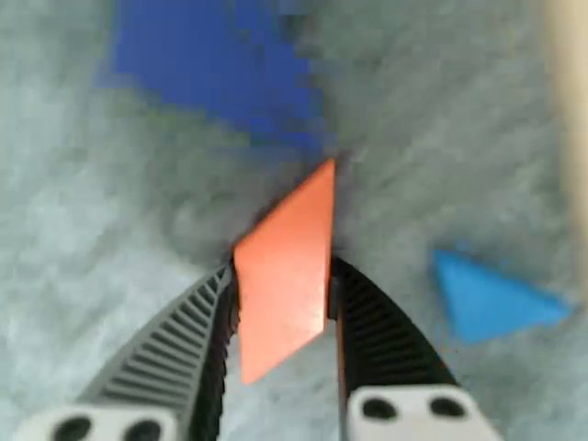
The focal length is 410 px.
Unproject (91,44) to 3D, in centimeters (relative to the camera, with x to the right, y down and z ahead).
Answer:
(-4.1, -3.7, 8.5)

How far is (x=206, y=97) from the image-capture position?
0.09 m

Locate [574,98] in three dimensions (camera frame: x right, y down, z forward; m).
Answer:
(0.062, -0.028, 0.092)

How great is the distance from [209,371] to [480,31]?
93 millimetres

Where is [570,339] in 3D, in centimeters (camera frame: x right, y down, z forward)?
(9.6, 4.0, 14.4)

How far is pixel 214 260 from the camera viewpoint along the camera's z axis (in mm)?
113

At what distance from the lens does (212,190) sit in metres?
0.10

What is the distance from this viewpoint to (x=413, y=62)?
0.300 feet

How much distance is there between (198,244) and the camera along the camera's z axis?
0.11 meters

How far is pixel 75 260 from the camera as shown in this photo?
4.34 inches

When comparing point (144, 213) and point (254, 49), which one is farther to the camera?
point (144, 213)

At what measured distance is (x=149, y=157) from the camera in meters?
0.10

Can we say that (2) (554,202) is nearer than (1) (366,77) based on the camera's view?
No

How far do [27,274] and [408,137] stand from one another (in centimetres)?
10.5

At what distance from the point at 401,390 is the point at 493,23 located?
0.08 meters

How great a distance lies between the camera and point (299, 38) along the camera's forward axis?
0.286ft

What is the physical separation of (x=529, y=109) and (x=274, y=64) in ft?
0.20

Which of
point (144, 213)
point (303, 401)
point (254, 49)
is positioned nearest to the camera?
point (254, 49)

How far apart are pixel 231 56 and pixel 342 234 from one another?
2.10 inches

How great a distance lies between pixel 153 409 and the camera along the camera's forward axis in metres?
0.07

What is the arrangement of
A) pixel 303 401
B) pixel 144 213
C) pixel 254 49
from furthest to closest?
pixel 303 401 → pixel 144 213 → pixel 254 49
